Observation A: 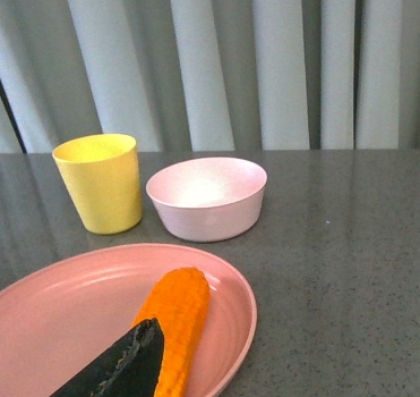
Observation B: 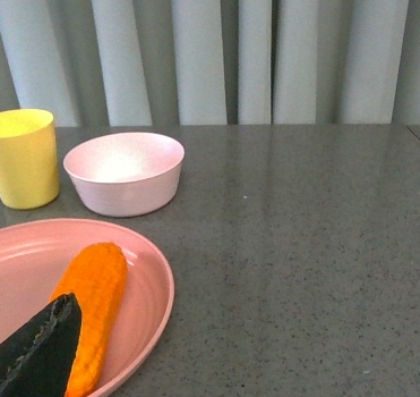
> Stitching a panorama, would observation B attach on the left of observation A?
no
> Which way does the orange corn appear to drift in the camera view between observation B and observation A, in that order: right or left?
right
